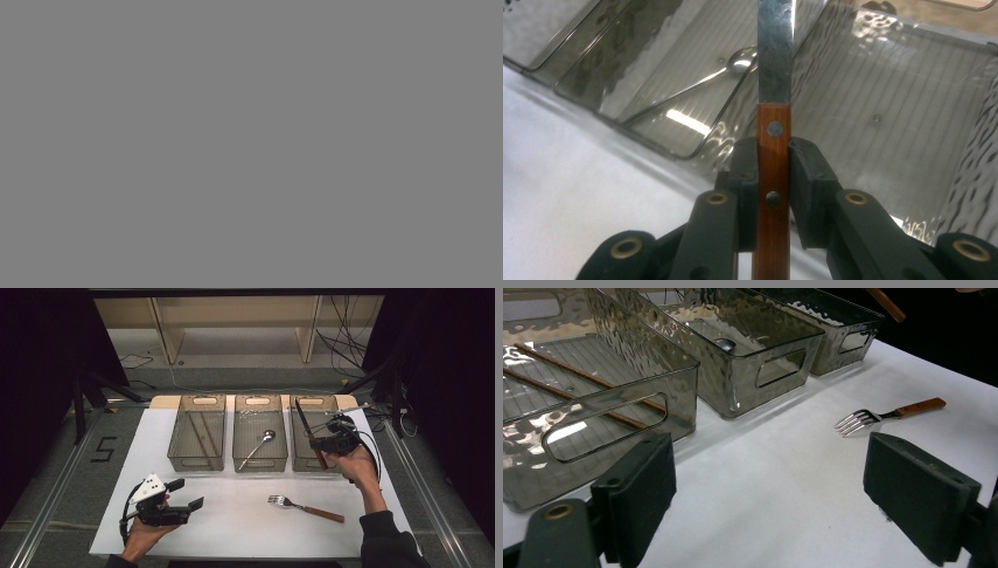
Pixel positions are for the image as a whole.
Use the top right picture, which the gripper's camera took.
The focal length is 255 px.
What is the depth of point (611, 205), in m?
0.249
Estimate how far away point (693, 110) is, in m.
0.276
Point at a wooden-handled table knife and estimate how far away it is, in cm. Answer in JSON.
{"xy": [773, 145], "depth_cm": 8.4}
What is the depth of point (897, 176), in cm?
21.8
